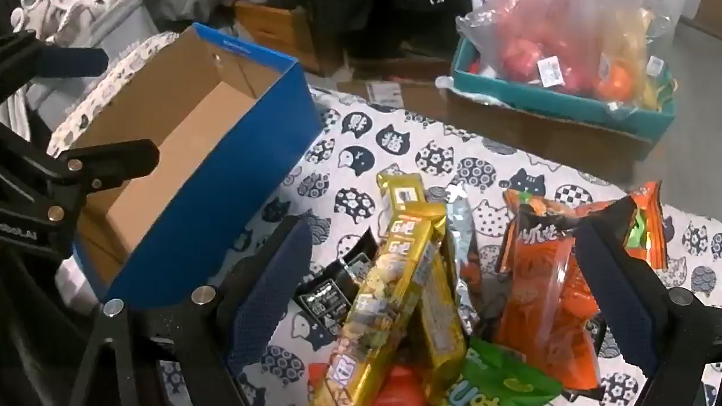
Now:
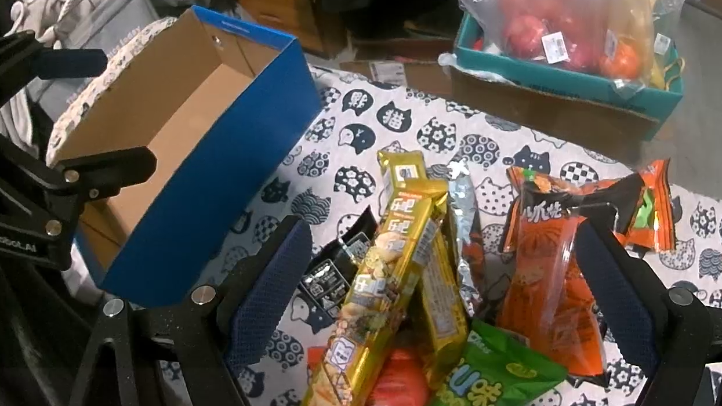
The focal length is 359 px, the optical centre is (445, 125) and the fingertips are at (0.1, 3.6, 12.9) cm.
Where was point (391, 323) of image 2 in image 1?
[391, 341]
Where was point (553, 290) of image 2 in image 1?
[548, 308]
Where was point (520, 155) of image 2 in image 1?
[516, 178]
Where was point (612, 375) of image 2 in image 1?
[606, 390]
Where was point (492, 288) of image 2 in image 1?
[489, 307]
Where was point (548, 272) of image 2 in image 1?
[543, 291]
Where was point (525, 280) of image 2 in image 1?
[521, 299]
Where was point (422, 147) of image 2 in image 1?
[420, 169]
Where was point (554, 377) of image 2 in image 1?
[549, 392]
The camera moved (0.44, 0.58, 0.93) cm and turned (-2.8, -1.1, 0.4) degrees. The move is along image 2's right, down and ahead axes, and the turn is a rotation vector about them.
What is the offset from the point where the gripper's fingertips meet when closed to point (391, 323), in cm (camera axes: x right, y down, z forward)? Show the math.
In image 1: (391, 341)
Lens distortion: too large to triangulate
Depth ≈ 21.8 cm
Right of the camera ≈ -3.7 cm
Down from the camera ≈ 13.7 cm
Offset = (right, down, depth) - fingertips = (-3.7, 13.7, 21.8) - (0.1, 3.6, 12.9) = (-3.8, 10.1, 8.9) cm
Is that point where the fingertips would close? no
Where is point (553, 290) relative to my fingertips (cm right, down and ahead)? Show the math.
In image 1: (548, 308)
Lens distortion: too large to triangulate
Depth ≈ 20.5 cm
Right of the camera ≈ 7.0 cm
Down from the camera ≈ 10.5 cm
Offset = (right, down, depth) - fingertips = (7.0, 10.5, 20.5) - (0.1, 3.6, 12.9) = (6.9, 6.9, 7.6) cm
Is that point where the fingertips would close? no
